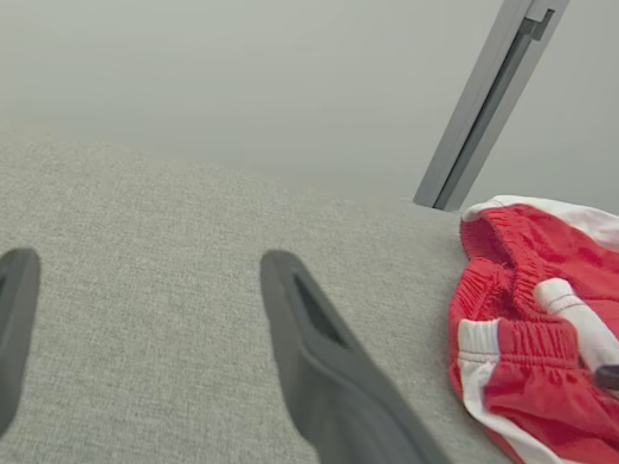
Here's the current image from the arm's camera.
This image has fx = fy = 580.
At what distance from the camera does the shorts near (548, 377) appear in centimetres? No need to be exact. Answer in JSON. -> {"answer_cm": 27}
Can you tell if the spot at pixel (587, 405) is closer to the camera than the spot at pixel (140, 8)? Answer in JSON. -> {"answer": true}
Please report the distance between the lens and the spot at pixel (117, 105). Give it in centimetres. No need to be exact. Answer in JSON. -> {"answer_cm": 73}
